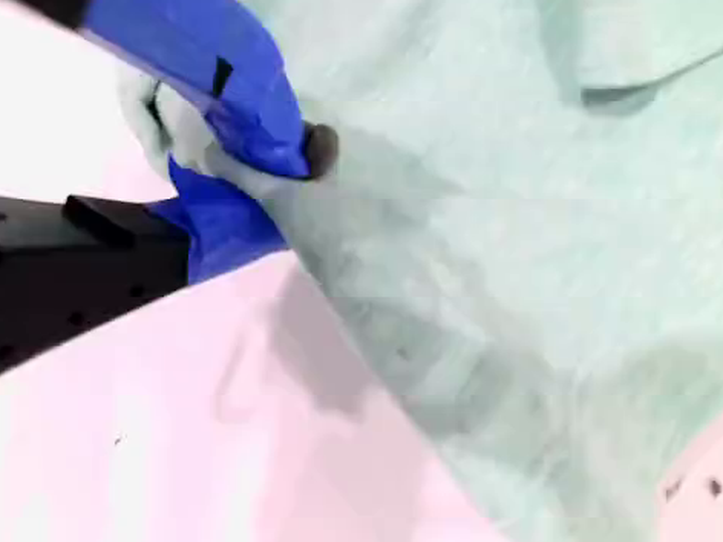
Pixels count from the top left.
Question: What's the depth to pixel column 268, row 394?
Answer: 18.5 centimetres

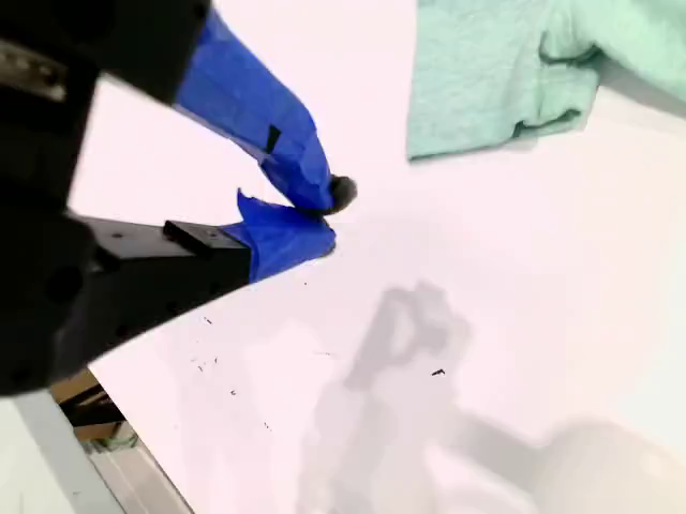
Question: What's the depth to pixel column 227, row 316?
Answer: 21.2 centimetres

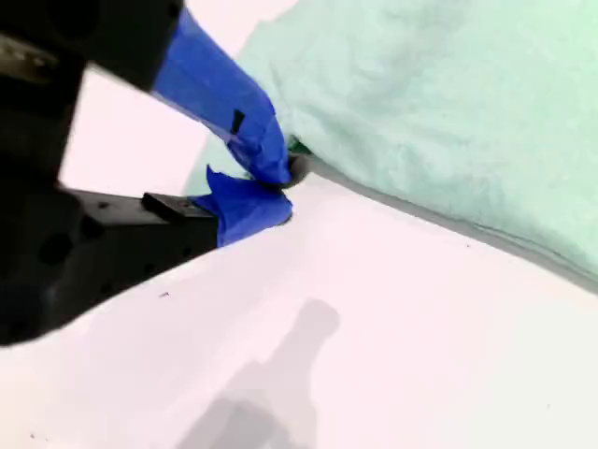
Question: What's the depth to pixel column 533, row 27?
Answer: 16.0 centimetres

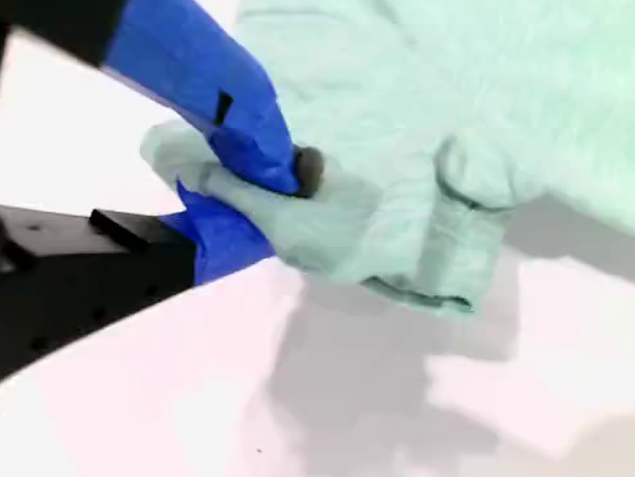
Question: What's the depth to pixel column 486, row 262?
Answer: 10.9 centimetres

